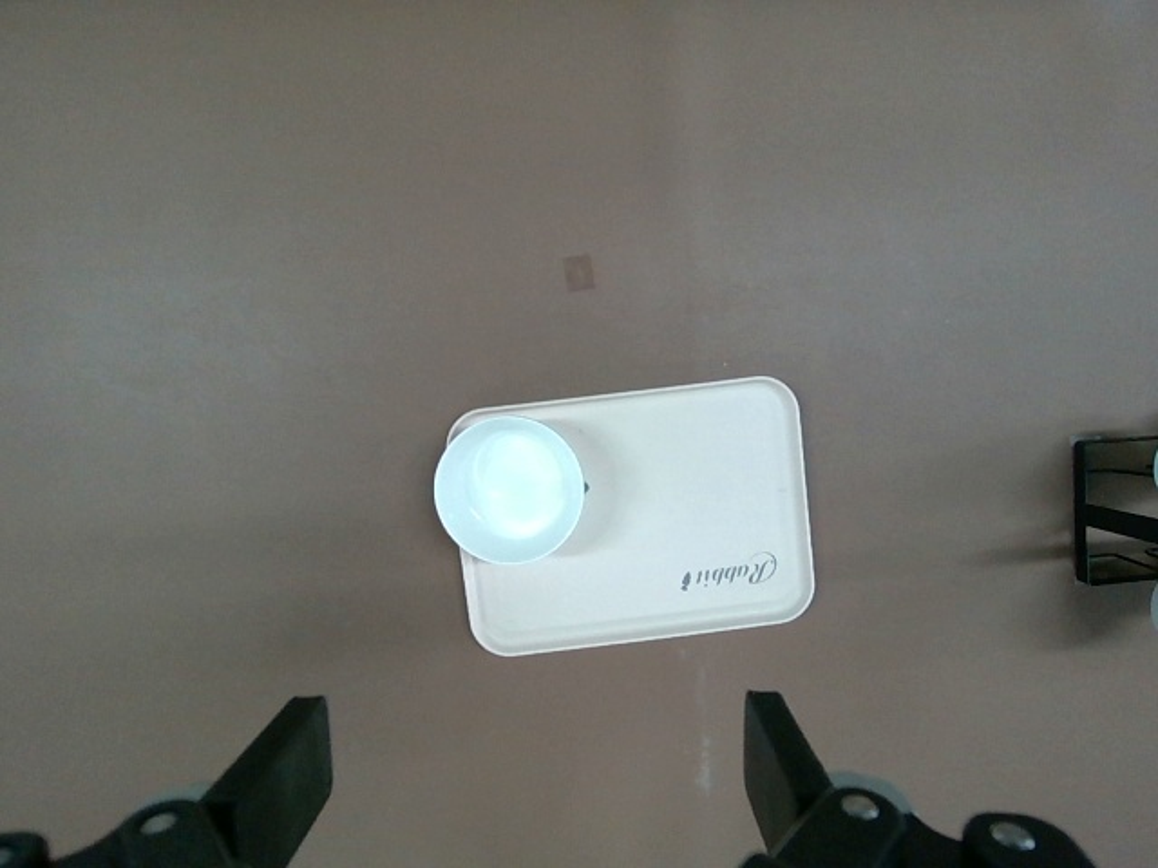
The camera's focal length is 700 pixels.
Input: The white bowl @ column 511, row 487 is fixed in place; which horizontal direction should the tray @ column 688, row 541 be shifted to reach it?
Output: Left.
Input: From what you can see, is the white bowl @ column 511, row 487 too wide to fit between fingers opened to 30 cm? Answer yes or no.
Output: No.
